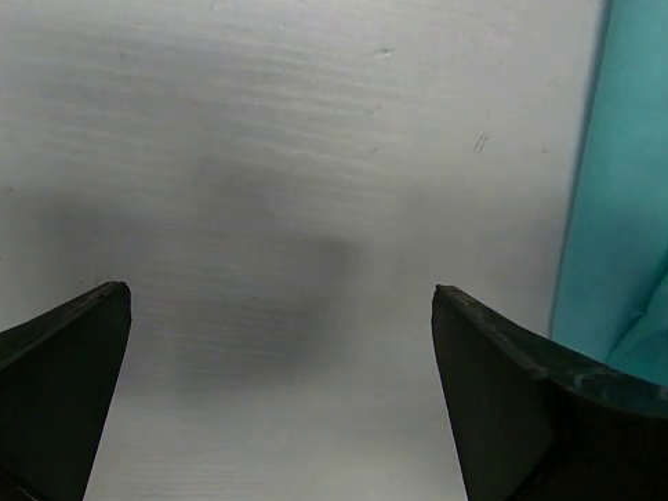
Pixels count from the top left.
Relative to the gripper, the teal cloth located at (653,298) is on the right.
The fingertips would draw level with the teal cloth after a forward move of 4.4 cm.
